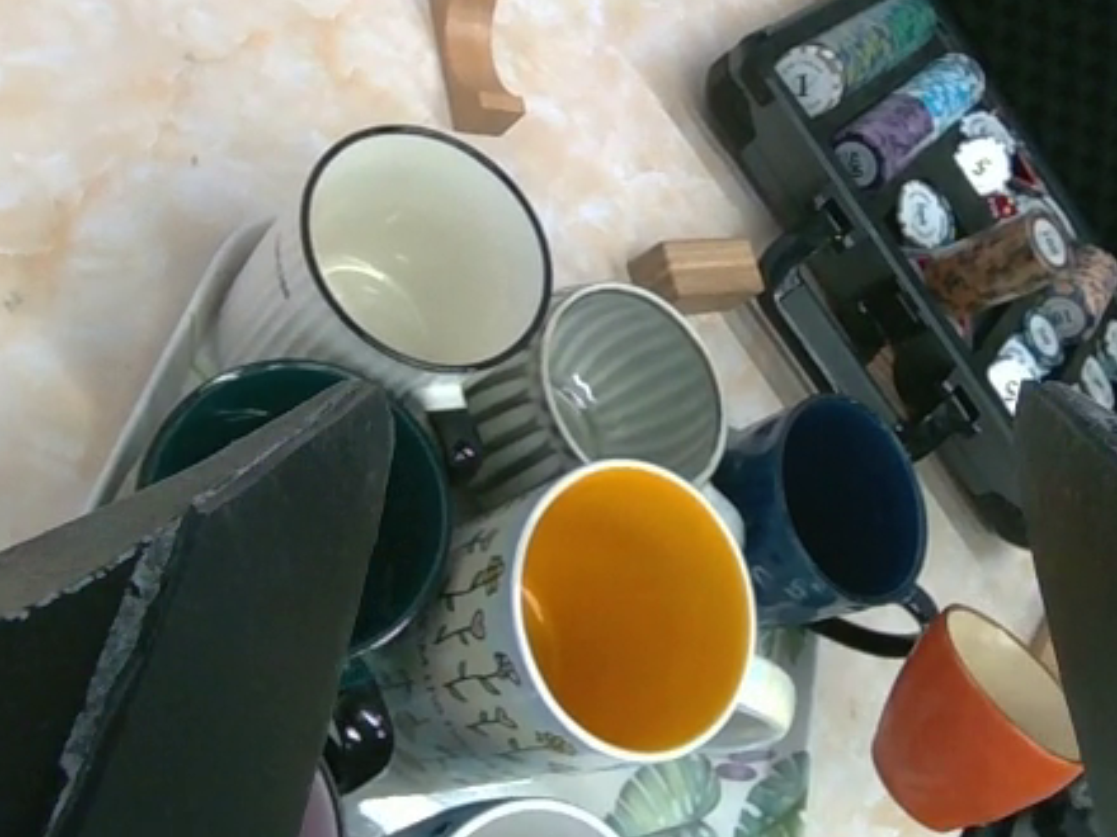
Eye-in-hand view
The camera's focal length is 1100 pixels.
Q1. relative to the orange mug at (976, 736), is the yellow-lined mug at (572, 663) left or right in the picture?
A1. left

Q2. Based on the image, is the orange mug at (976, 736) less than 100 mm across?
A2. Yep.

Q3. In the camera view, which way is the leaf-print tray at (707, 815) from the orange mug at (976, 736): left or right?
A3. left

